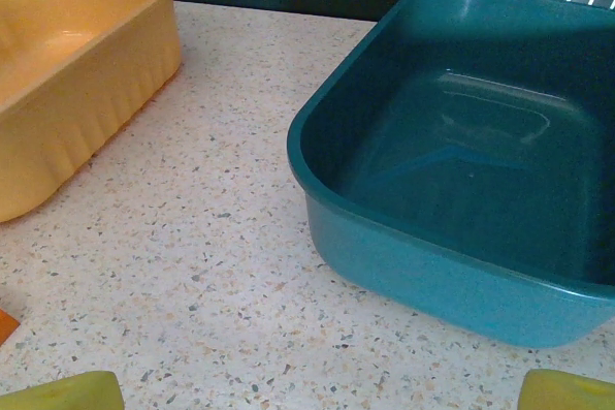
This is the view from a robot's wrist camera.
(1) Horizontally speaking, would a leftward step take the gripper away from the teal tub at pixel (446, 279)?
[A] Yes
[B] No
Solution: [A] Yes
(2) Taking the orange tub at pixel (64, 114) as the fixed target, in which direction, right or left, must the teal tub at pixel (446, 279) travel within the frame?
[A] left
[B] right
Solution: [A] left
(3) For moving the teal tub at pixel (446, 279) to the orange tub at pixel (64, 114), state the direction in the image: up or down.
[A] down
[B] up
Solution: [B] up
(4) To be at the orange tub at pixel (64, 114), must the teal tub at pixel (446, 279) go farther from the camera or closer to it?
[A] farther
[B] closer
Solution: [A] farther
